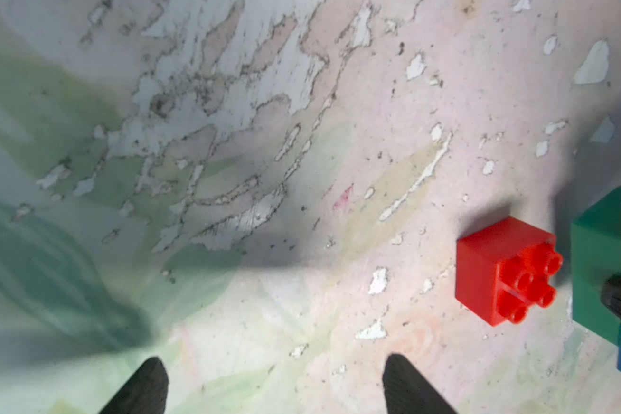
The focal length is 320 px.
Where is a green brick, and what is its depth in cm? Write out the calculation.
Location: (599, 228)
Opposite edges: (587, 327), (610, 192)
Size in pixels = sqrt((610 - 587)**2 + (327 - 192)**2) = 137 px
Actual size ~ 6.6 cm
Depth = focal length * actual size / size in pixels = 320 * 6.6 / 137 = 15.4 cm
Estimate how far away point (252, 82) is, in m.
0.090
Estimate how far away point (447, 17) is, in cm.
10.4
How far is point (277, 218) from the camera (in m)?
0.105
